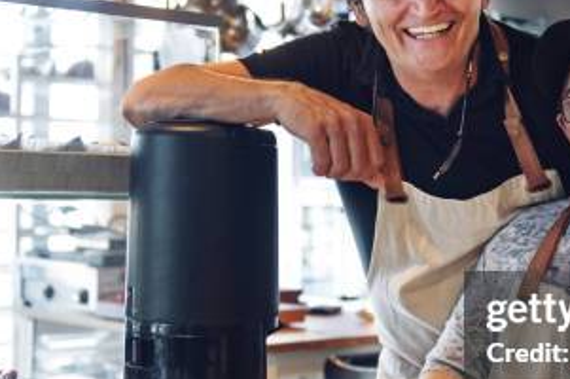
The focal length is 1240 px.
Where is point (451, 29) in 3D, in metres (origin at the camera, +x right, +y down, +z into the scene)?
(0.26, -0.25, 1.94)

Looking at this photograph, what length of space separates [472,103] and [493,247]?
0.83 ft

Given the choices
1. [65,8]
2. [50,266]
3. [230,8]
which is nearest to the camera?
[65,8]

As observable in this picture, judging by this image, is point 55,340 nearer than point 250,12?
Yes

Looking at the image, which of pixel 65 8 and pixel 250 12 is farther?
pixel 250 12

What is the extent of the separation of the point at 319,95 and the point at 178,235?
0.99 ft

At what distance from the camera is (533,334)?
1.80 meters

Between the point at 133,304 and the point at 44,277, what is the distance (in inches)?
49.2

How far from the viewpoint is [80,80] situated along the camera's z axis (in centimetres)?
224

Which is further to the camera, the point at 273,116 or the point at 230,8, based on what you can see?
the point at 230,8

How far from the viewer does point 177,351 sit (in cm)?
157

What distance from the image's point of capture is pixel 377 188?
2.01 metres

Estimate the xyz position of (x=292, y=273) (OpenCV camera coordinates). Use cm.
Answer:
(5, 52, 771)

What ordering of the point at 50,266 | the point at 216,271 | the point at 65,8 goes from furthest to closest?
the point at 50,266 → the point at 65,8 → the point at 216,271

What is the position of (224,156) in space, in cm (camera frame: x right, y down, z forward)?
(-8, -4, 156)

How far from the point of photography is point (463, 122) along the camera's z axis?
200cm

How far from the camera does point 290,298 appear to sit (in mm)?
4868

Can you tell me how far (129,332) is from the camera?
163 centimetres

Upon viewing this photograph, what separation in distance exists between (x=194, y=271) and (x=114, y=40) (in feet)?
2.33

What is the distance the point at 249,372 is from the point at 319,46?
2.34 ft

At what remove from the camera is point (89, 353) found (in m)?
3.96

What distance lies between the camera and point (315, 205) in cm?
773

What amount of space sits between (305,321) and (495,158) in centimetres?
268
